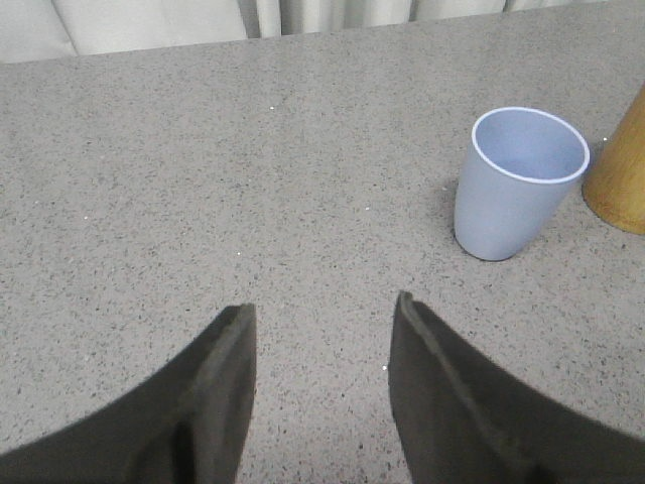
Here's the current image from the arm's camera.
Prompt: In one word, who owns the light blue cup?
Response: Unknown

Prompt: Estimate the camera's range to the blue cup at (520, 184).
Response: 31.5 centimetres

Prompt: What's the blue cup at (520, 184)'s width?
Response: 7.6 centimetres

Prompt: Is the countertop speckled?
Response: Yes, it's speckled.

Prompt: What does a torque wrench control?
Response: How tightly a fastener is turned.

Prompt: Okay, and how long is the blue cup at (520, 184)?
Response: 11.7 centimetres

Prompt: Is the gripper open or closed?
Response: It's open.

